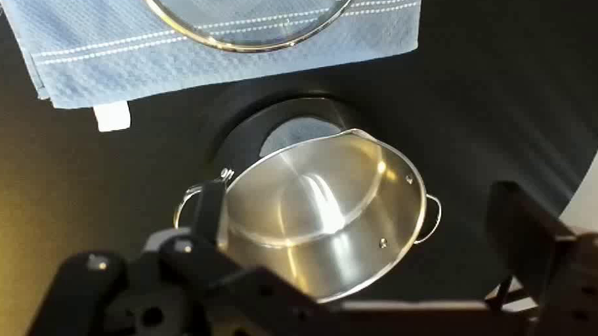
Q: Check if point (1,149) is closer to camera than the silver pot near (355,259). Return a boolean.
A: true
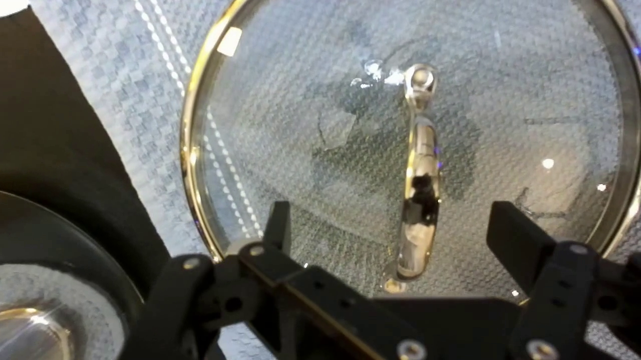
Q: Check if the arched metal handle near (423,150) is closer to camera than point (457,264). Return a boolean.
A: true
